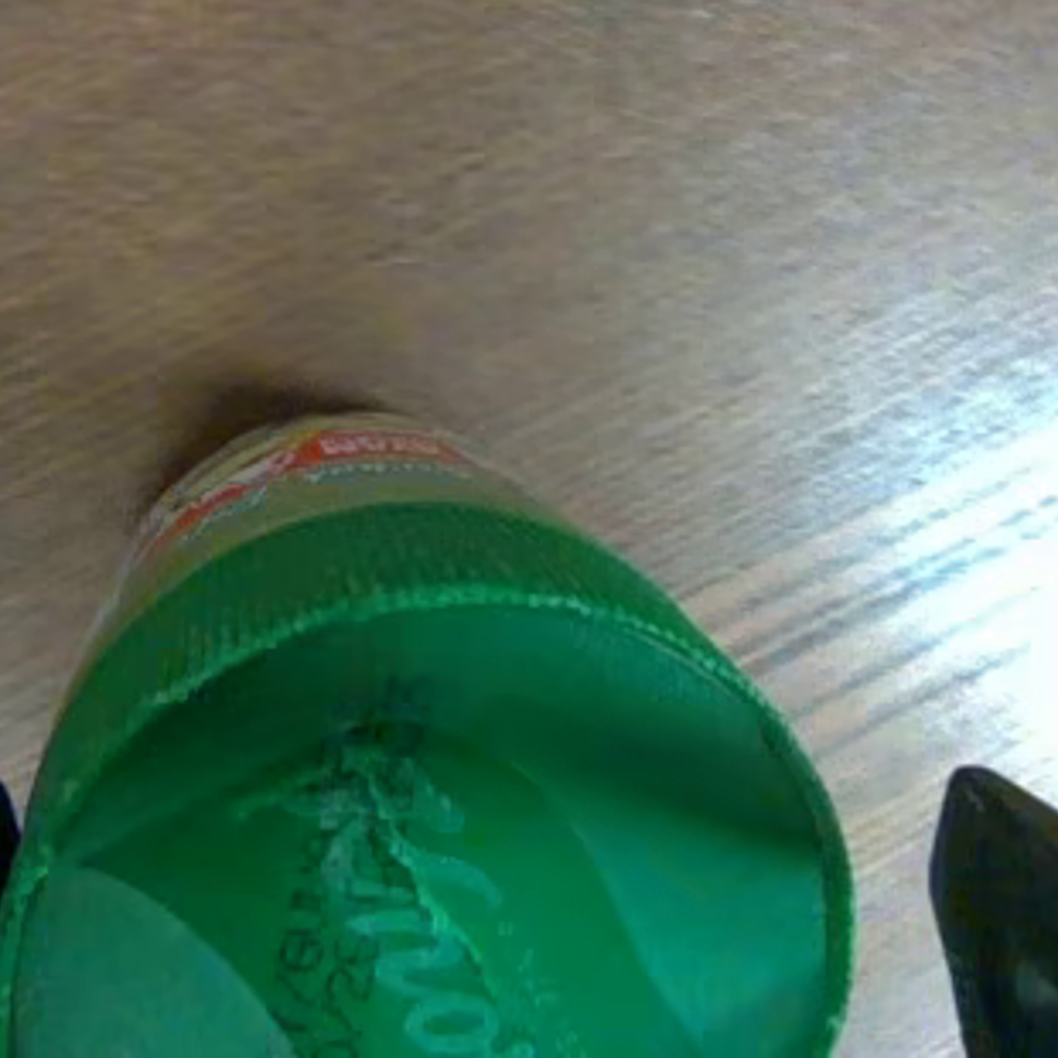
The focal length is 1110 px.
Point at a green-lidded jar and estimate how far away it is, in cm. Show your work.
Position in the image: (428, 824)
Edges: (52, 735), (790, 735)
Span in pixels = 790 - 52 = 738 px
True span ~ 5.5 cm
Depth = focal length * true span / span in pixels = 1110 * 5.5 / 738 = 8.3 cm
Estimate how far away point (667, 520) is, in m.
0.171
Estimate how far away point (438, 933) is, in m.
0.085
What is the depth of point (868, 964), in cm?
19.3
